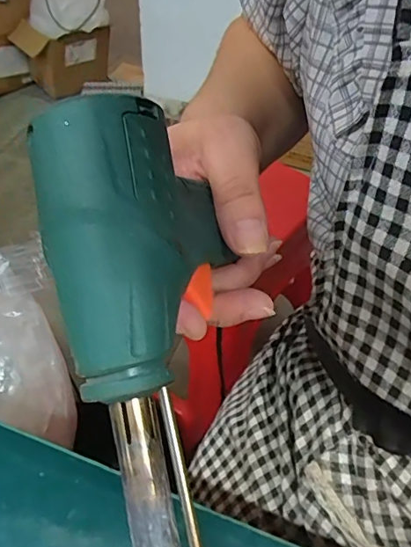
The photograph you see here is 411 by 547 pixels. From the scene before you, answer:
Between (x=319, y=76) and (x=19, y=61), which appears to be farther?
(x=19, y=61)

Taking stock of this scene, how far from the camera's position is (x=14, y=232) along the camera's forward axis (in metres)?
1.318

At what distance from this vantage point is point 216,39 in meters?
1.717

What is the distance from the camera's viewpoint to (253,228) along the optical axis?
196 mm

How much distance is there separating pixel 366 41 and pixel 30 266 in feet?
1.335

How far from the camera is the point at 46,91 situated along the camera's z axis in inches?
65.23

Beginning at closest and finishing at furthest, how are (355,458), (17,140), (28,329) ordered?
(355,458)
(28,329)
(17,140)

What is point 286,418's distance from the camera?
1.048 feet

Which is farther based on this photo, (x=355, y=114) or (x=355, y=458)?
(x=355, y=458)

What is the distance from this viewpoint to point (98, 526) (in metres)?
0.190

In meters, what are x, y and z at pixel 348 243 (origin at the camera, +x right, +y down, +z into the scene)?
(0.063, -0.013, 0.217)

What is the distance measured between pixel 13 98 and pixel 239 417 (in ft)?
5.062

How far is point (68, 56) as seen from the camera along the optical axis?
1586 mm

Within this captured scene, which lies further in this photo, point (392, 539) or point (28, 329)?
point (28, 329)

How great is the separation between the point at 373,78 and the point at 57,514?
0.214 meters

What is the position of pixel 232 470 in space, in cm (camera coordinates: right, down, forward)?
(1.9, 13.6, 34.4)

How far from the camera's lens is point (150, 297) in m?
0.137

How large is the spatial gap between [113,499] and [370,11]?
22.1 cm

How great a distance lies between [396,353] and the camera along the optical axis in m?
0.219

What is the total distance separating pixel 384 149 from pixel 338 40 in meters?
0.064

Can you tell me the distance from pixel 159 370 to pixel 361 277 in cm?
11.9

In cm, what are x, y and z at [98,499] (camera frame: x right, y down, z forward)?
(-4.2, 8.9, 19.6)

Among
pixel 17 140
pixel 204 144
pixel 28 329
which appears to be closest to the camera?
pixel 204 144
